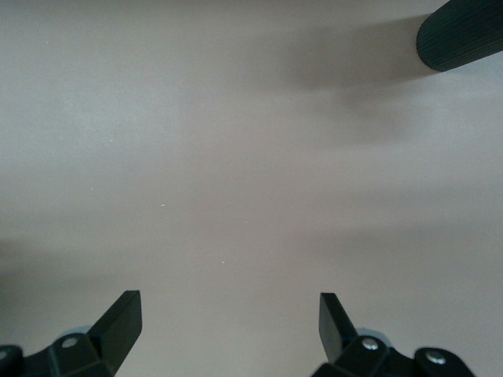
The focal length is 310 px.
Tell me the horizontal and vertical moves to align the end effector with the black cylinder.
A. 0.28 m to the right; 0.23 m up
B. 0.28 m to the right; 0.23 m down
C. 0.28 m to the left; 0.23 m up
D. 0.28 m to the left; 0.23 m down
A
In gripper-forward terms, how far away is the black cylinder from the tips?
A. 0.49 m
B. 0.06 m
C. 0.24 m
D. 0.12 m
C
